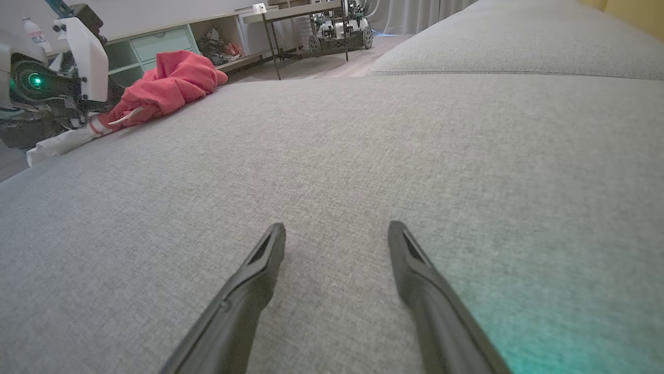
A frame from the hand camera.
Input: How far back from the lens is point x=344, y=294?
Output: From the lens, point x=344, y=294 is about 88mm away.
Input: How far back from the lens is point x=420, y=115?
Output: From the lens, point x=420, y=115 is about 177mm away.
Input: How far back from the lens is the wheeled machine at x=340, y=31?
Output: From the lens, the wheeled machine at x=340, y=31 is about 2645mm away.
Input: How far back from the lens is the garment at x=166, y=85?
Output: From the lens, the garment at x=166, y=85 is about 293mm away.
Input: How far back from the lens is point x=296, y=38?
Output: From the lens, point x=296, y=38 is about 3153mm away.
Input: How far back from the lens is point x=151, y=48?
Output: From the lens, point x=151, y=48 is about 1717mm away.
